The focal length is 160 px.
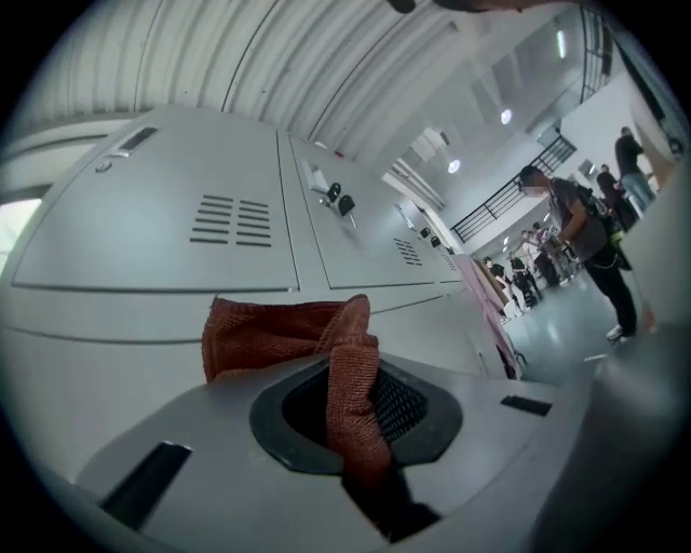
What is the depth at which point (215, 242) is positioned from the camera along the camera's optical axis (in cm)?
10.5

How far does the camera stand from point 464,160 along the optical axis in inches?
143.85

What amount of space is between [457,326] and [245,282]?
34.7 centimetres

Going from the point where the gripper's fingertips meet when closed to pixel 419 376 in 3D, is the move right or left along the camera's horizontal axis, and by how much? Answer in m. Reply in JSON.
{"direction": "right", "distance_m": 0.027}

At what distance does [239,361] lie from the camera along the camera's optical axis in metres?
0.099

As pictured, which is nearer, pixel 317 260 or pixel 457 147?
pixel 317 260

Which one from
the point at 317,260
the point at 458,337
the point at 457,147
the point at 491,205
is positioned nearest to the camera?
the point at 317,260

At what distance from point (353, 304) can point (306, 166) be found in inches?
10.67

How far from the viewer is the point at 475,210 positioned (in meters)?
4.409

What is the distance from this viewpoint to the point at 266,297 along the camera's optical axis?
11.0 cm

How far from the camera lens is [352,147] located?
4.188 ft

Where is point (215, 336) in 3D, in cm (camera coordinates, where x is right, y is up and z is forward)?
(-9.7, -4.5, 9.6)

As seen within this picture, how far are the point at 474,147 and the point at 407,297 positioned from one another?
5.929m

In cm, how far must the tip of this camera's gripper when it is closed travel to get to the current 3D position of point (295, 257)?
9.5

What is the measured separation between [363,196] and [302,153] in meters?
0.157

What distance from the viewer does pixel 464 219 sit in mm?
4725

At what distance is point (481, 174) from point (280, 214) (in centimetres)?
623.0

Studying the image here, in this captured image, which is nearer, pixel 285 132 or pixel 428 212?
pixel 285 132

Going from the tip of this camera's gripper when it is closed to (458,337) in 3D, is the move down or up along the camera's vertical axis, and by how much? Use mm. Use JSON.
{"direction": "down", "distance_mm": 61}

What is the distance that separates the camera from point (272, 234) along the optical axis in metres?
0.142

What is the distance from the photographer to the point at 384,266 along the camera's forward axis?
0.227m

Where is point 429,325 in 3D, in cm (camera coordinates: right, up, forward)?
(11.8, -7.3, 21.7)

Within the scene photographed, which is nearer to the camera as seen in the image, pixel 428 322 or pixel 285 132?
pixel 428 322

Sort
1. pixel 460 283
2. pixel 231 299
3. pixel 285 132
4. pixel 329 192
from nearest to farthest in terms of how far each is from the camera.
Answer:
1. pixel 231 299
2. pixel 329 192
3. pixel 285 132
4. pixel 460 283

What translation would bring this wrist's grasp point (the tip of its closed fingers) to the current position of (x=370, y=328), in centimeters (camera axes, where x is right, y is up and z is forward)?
(1.4, 0.2, 4.2)

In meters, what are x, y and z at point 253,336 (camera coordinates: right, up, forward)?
(-0.070, -0.045, 0.106)

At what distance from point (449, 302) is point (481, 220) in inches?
239.59
